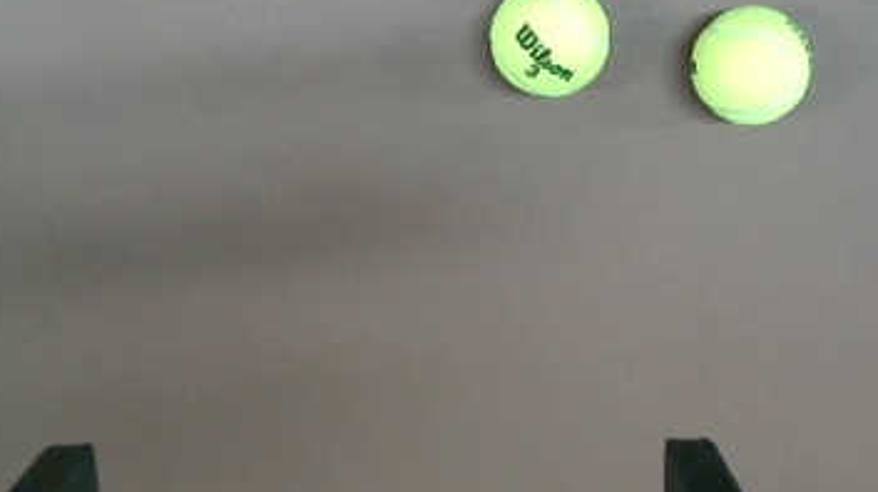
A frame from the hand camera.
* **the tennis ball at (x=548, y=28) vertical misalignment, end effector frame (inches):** 2.4 up
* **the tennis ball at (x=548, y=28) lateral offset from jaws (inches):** 2.8 to the right
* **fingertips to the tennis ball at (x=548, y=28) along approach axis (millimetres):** 370
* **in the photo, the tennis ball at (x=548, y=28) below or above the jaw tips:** above
